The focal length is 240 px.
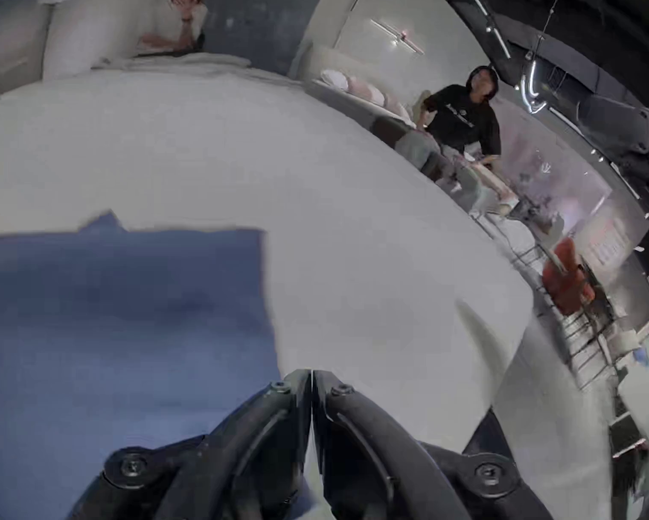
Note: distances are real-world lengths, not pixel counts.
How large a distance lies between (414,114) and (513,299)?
4.496 m

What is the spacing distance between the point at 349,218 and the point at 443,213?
0.870ft

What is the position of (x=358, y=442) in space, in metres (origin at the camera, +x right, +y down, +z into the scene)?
(0.011, 0.056, 0.060)

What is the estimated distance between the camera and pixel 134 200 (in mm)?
150

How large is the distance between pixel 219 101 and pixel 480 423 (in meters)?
0.639

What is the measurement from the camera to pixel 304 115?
52.5 cm

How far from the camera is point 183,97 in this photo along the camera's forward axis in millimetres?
361

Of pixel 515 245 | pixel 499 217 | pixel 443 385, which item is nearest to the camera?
pixel 443 385

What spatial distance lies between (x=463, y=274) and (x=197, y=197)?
0.328m

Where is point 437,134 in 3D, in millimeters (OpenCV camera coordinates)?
(823, -922, 1509)

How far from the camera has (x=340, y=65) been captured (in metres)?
2.327

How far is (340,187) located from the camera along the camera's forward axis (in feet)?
1.000

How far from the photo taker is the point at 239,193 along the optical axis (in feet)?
0.684

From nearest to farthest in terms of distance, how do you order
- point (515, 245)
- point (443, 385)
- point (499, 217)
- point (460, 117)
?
1. point (443, 385)
2. point (460, 117)
3. point (515, 245)
4. point (499, 217)

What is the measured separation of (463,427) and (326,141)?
1.542 ft

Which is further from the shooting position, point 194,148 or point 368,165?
point 368,165

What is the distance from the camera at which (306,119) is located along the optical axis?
0.498 m

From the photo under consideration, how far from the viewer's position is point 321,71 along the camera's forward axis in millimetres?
2283

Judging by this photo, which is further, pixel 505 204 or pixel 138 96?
pixel 505 204

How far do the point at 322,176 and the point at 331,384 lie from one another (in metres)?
0.268

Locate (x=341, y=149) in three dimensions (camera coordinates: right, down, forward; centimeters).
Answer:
(3.2, -20.7, 42.5)

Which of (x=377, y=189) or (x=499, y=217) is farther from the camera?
(x=499, y=217)

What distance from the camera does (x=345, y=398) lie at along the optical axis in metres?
0.080
